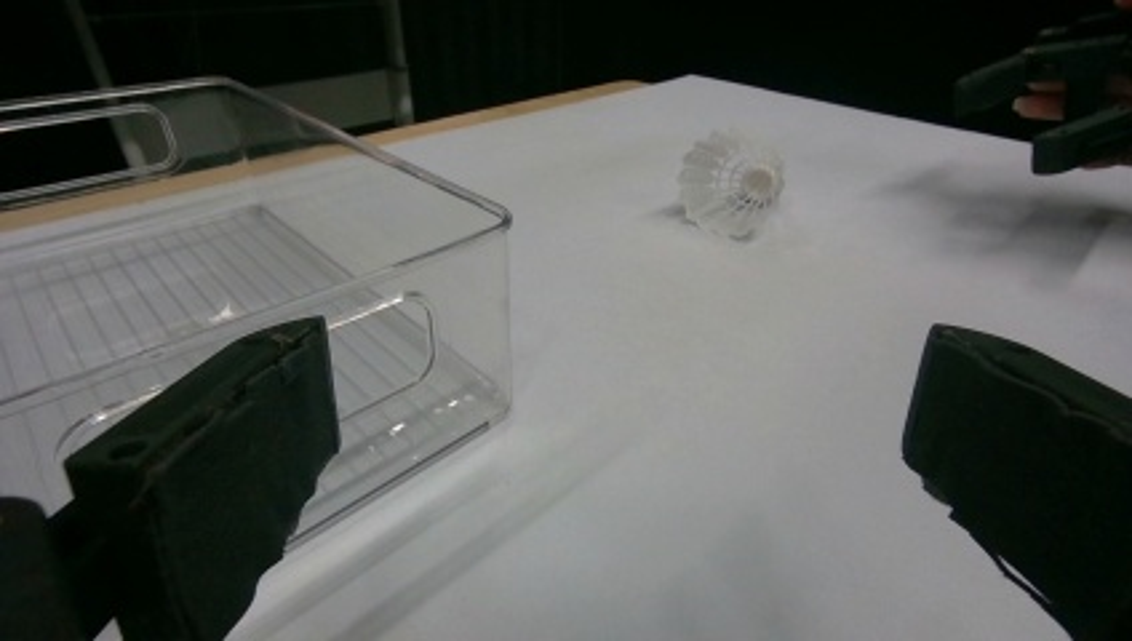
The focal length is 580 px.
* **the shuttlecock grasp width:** 2.4 inches
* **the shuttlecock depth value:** 13.8 inches
